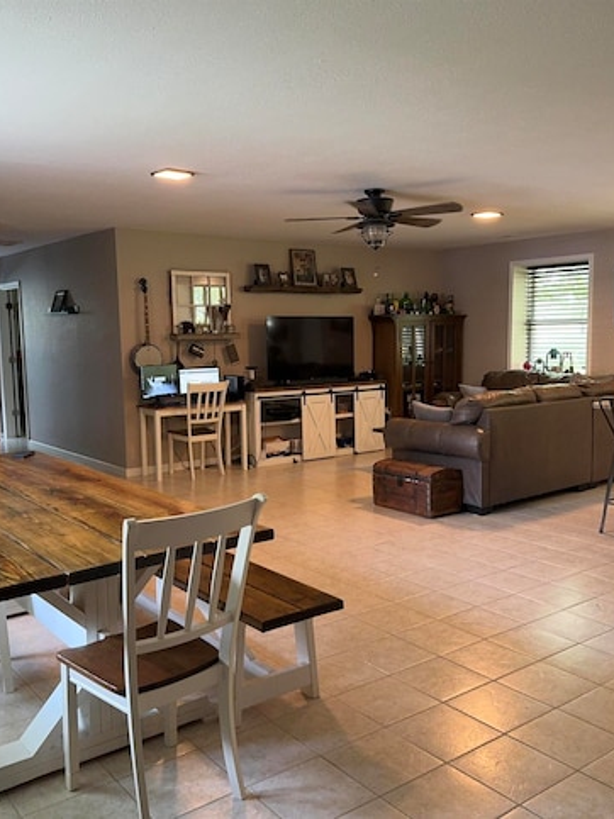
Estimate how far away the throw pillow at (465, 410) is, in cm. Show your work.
Edge pixels: (451, 410), (483, 410)
True size ≈ 23.1 cm
Size in pixels = 483 − 451 = 32 px
Focal length ≈ 770 px
Distance from the camera = focal length × true size ÷ size in pixels = 770 × 23.1 ÷ 32 = 555.8 cm
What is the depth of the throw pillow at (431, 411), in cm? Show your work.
Edge pixels: (410, 409), (451, 416)
True size ≈ 32.0 cm
Size in pixels = √((451 − 410)² + (416 − 409)²) = 42 px
Distance from the camera = focal length × true size ÷ size in pixels = 770 × 32.0 ÷ 42 = 586.7 cm
